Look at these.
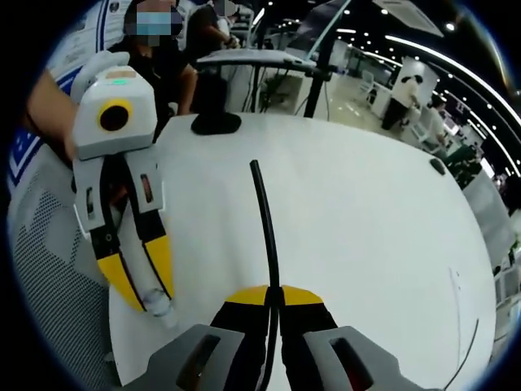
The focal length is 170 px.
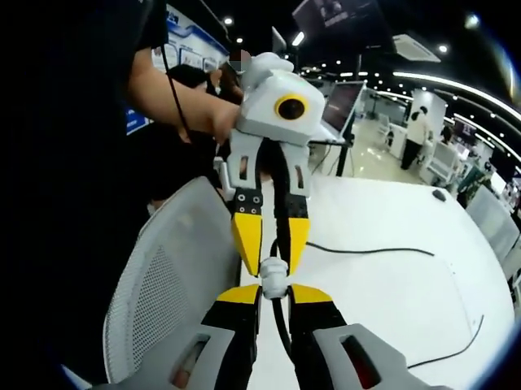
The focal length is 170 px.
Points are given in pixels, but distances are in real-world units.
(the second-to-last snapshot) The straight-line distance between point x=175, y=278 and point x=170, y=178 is 14.6 centimetres.
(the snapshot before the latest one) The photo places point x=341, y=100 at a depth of 321.2 centimetres.
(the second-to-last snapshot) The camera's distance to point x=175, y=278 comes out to 14.9 centimetres.
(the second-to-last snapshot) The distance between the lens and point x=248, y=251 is 18.2 centimetres.
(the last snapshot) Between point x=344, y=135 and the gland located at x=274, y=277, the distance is 71.8 centimetres.
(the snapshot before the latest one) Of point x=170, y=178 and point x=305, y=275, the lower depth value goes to point x=305, y=275.
